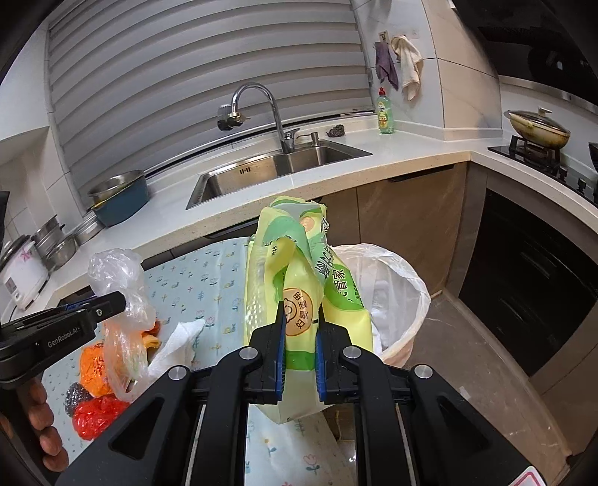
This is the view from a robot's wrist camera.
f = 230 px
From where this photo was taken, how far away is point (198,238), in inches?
Somewhere near 20.4 in.
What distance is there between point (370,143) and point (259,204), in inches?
My estimate is 21.2 in.
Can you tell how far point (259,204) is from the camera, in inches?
About 20.4 in from the camera.
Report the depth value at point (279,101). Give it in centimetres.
It's 92.4 cm away.
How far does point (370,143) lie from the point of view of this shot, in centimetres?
Approximately 78.4 cm.
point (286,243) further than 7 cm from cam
yes
